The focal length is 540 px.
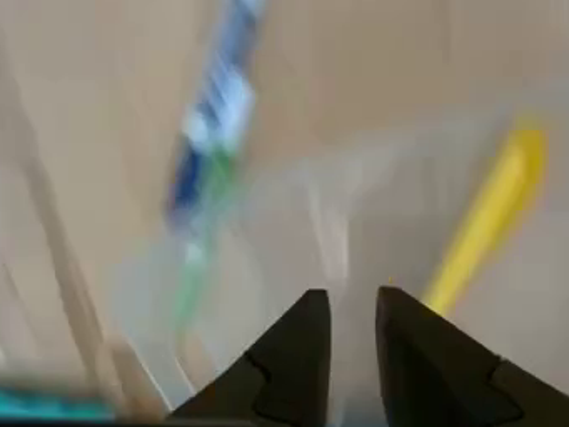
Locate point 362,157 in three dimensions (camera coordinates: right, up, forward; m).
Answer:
(0.032, 0.023, 0.220)

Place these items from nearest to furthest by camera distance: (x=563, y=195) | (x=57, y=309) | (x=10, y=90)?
(x=563, y=195)
(x=10, y=90)
(x=57, y=309)

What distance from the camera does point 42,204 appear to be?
0.873 feet

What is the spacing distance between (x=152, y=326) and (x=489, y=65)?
20.1 cm

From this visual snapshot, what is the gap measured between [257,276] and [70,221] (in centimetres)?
9.7

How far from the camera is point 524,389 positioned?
0.066 metres

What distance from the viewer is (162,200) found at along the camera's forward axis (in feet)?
0.819

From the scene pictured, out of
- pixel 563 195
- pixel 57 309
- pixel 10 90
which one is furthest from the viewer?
pixel 57 309

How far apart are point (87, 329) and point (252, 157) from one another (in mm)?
141

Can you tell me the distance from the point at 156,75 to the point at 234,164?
4.9 cm

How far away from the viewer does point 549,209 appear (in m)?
0.210

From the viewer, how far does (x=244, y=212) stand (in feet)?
0.792

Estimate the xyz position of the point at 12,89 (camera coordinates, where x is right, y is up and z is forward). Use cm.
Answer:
(-12.3, 5.6, 24.4)

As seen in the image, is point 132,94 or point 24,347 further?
point 24,347

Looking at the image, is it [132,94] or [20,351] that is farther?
[20,351]

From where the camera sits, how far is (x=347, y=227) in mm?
233

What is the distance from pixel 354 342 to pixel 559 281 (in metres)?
0.094

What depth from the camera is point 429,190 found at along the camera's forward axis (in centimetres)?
21.9

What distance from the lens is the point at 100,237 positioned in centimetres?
26.6

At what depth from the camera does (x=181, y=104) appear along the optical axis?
229 mm

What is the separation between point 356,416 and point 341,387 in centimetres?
2.0

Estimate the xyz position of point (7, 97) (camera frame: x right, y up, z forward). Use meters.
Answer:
(-0.126, 0.053, 0.246)
